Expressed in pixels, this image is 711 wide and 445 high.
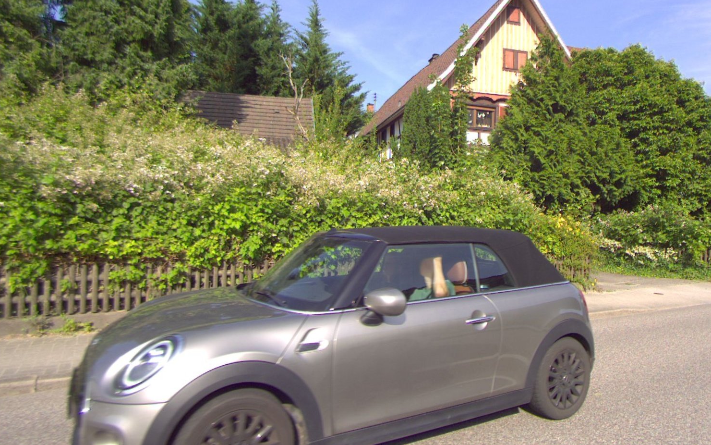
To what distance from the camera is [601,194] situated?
55.3 feet

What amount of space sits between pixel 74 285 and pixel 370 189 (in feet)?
14.6

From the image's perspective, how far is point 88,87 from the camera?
13471 mm

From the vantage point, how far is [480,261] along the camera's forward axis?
3783 mm

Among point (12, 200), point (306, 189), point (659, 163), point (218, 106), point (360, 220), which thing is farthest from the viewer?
point (218, 106)

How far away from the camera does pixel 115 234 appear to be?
5.94 meters

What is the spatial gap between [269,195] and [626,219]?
1251 cm

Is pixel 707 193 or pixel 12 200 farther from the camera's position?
pixel 707 193

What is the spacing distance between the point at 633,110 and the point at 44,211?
1894cm

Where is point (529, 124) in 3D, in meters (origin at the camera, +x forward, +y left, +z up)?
(17.31, -6.54, 3.55)

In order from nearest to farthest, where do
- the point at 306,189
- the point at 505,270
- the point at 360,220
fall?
the point at 505,270, the point at 306,189, the point at 360,220

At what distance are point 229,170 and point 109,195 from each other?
1792mm

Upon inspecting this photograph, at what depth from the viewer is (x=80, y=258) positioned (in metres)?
5.72

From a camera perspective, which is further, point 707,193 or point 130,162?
point 707,193

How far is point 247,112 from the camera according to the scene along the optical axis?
71.2 feet

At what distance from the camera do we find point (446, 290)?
9.79 feet

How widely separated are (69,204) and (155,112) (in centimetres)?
938

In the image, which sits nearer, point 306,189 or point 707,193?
point 306,189

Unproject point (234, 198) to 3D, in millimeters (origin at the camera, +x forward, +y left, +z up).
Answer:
(6530, 1625, 317)

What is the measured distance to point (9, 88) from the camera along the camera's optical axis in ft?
39.2

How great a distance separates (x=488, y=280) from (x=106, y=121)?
10.6 m

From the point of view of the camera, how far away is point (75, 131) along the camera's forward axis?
34.3 ft

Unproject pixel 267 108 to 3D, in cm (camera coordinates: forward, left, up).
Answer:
(2217, 403, 507)
